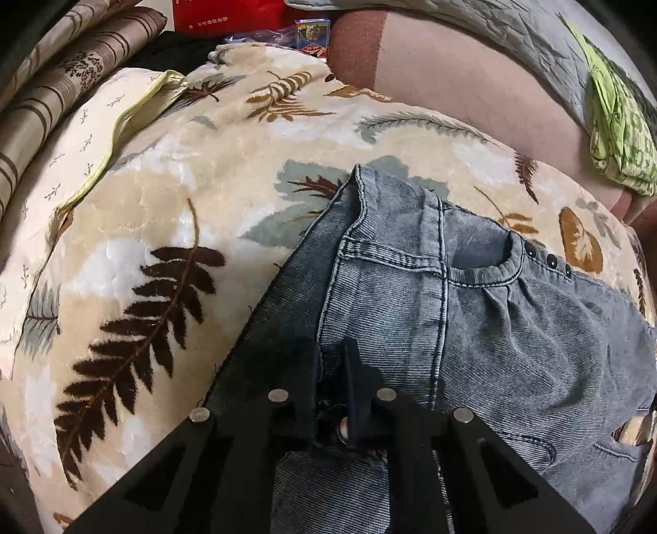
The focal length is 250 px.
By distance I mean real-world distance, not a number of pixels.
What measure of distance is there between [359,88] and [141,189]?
1.134 feet

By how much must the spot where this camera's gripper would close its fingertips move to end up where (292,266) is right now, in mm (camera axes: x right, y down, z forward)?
(-19, -43, 5)

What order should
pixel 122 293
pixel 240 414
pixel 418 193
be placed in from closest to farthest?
pixel 240 414
pixel 122 293
pixel 418 193

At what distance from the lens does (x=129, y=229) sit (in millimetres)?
115

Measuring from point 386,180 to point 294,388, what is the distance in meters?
0.156

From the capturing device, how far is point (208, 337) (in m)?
0.123

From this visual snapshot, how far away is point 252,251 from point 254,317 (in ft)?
0.145

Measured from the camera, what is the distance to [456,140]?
0.804 feet

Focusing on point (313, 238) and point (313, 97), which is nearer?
point (313, 238)

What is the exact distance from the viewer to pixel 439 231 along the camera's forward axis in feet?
0.489

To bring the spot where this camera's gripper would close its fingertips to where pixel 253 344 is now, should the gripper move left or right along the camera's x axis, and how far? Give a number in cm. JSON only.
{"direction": "left", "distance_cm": 3.6}

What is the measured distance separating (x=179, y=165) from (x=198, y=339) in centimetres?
12.3

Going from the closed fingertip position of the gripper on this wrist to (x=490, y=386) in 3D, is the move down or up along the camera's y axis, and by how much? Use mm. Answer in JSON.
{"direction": "down", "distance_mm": 19}

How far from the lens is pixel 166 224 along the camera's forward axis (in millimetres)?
139

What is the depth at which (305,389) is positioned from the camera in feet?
0.266

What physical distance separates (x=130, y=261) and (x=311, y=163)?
0.156m

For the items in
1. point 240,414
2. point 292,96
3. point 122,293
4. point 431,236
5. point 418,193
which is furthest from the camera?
point 292,96

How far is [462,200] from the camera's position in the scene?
0.628 feet

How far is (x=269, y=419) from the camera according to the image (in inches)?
2.55

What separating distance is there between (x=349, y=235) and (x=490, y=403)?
12.0 centimetres

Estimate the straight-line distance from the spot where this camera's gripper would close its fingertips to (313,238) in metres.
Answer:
0.063

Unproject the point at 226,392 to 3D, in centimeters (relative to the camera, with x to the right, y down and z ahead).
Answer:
(-4.8, 5.2, 10.5)

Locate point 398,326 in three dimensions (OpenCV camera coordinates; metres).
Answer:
(0.034, 0.022, 0.117)

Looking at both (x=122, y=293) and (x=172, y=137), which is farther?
(x=172, y=137)

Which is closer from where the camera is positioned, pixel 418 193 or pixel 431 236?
pixel 431 236

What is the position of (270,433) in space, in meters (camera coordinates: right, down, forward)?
(-0.016, 0.043, 0.061)

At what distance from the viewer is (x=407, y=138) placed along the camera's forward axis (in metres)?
0.228
